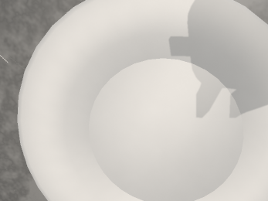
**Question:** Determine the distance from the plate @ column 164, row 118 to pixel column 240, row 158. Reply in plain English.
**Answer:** The distance from the plate @ column 164, row 118 to pixel column 240, row 158 is 0.072 m.

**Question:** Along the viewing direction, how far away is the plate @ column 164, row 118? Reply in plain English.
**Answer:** The plate @ column 164, row 118 has a depth from the camera of 0.195 m.

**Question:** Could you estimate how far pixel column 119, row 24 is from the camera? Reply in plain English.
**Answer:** The estimated depth of pixel column 119, row 24 from the camera is 0.180 m.

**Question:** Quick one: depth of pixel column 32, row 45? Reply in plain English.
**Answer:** The distance between the camera and pixel column 32, row 45 comes out to 0.214 m.

